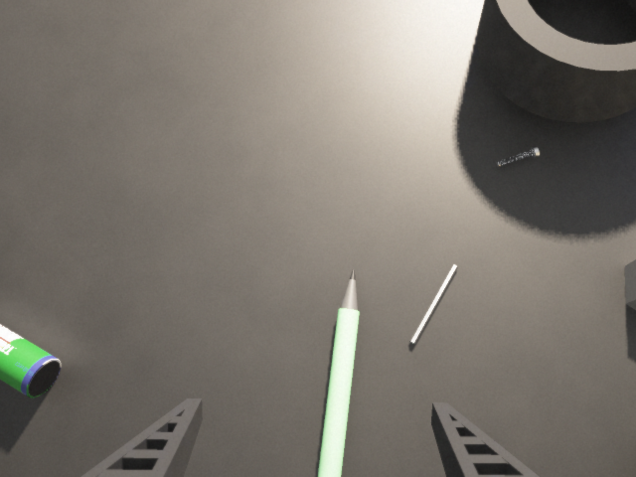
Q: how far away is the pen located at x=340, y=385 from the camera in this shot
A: about 260mm
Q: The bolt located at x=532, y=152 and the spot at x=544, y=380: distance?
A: about 113mm
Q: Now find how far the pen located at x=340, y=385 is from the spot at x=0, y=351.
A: about 163mm
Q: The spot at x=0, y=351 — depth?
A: about 273mm
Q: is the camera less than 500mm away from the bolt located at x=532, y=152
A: yes
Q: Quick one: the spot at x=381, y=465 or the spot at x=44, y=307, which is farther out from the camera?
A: the spot at x=44, y=307
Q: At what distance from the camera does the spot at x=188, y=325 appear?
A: about 287mm
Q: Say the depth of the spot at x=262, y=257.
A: about 292mm
